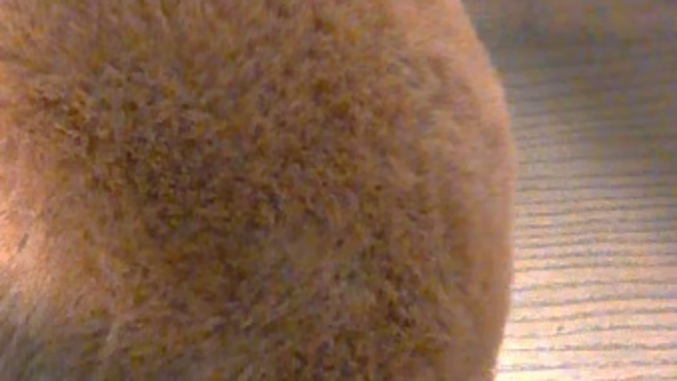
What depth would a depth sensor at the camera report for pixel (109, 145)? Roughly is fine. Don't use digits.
sixty-five millimetres
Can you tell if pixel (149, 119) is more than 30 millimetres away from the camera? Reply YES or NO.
YES
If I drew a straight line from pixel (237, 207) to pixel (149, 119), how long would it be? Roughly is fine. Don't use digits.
thirteen millimetres
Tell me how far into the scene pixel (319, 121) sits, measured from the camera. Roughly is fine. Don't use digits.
seventy-one millimetres
